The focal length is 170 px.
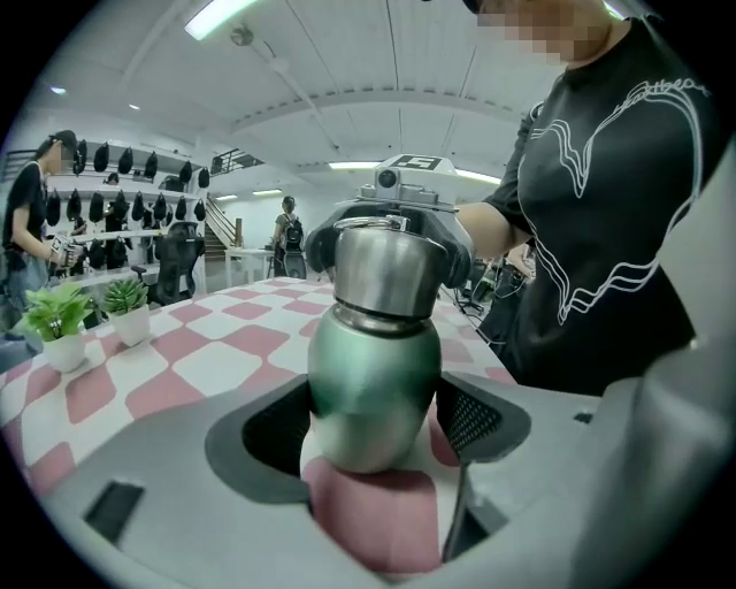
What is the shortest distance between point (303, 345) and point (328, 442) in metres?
0.143

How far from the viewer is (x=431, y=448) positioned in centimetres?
10.0

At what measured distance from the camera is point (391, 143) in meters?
2.455

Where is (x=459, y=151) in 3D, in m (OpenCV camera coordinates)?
(1.555, -2.468, 2.361)

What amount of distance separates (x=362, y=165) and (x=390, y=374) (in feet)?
11.464

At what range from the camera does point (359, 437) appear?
8.0cm

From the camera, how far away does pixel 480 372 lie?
0.190 m

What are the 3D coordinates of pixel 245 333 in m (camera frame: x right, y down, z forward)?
(-0.181, 0.060, 0.216)

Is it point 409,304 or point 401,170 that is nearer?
point 409,304

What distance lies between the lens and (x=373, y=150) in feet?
8.968

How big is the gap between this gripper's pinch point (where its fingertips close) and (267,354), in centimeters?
15.2

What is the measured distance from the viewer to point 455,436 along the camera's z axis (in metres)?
0.080

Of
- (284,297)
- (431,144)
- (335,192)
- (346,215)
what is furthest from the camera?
(335,192)

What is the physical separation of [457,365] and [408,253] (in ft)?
0.678

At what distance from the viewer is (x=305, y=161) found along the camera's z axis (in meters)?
3.292

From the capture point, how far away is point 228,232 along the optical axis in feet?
14.235

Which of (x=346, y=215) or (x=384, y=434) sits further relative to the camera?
(x=346, y=215)

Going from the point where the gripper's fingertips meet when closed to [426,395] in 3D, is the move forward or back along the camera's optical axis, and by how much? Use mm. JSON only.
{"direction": "back", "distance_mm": 24}

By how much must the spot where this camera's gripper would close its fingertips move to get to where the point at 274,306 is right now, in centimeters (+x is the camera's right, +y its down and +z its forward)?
(-20.3, -2.3, 21.4)

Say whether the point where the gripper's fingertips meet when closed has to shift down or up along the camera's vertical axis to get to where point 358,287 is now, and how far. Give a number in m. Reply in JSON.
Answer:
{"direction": "up", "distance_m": 0.056}

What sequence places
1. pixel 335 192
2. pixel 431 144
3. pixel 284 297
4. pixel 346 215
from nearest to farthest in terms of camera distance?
pixel 346 215 < pixel 284 297 < pixel 431 144 < pixel 335 192

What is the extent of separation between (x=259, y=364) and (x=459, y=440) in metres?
0.197

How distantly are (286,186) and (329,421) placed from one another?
19.384 ft

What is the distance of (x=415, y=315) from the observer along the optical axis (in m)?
0.082

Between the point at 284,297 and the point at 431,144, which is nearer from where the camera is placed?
the point at 284,297

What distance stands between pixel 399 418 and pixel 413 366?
0.032m

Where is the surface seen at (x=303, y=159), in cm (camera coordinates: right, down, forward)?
(-150.7, -294.5, 317.2)
